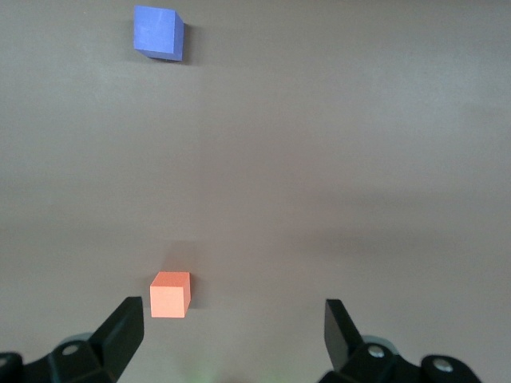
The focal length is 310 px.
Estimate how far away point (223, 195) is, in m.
0.572
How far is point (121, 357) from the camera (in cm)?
12.8
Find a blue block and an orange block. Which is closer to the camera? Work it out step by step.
Blue block: pixel (158, 35), depth ≈ 45.7 cm
Orange block: pixel (171, 297), depth ≈ 55.4 cm
Depths: 45.7 < 55.4
Closer to the camera: blue block
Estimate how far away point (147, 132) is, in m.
0.544
